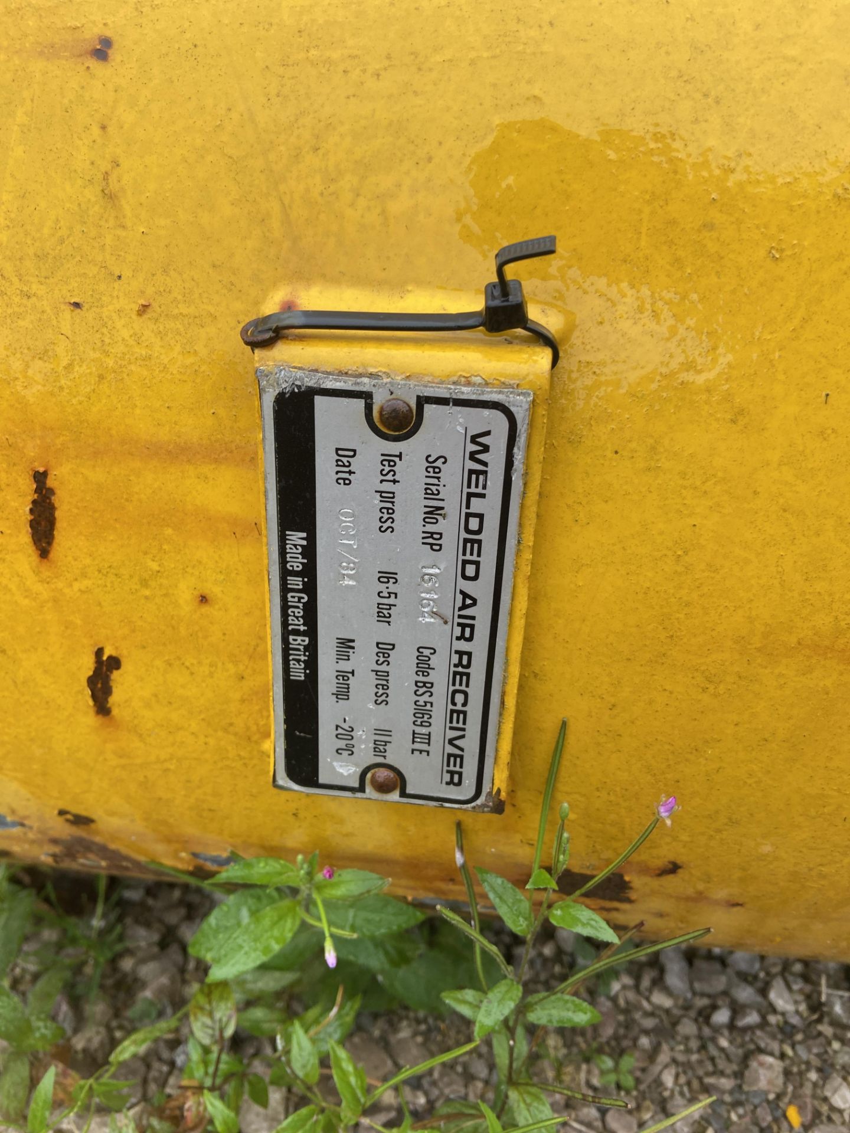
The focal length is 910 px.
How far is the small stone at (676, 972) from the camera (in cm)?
38.1
